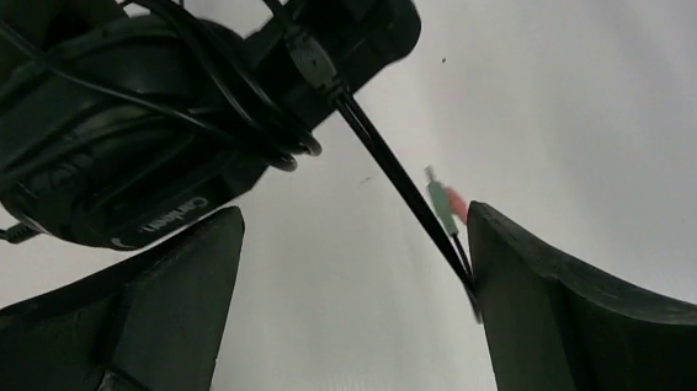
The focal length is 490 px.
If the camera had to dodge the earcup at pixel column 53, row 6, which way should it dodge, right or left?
right

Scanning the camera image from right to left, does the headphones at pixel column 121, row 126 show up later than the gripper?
yes

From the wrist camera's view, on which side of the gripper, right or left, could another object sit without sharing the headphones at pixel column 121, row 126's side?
right

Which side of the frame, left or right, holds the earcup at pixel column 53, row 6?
left

